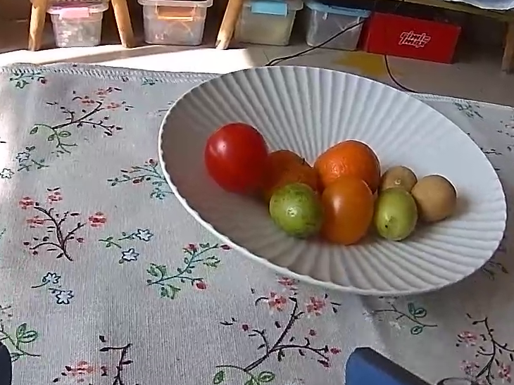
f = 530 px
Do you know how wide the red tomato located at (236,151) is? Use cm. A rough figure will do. 3
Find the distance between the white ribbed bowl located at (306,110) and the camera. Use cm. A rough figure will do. 35
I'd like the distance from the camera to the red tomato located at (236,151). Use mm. 270
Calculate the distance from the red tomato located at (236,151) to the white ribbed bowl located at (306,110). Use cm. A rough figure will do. 11
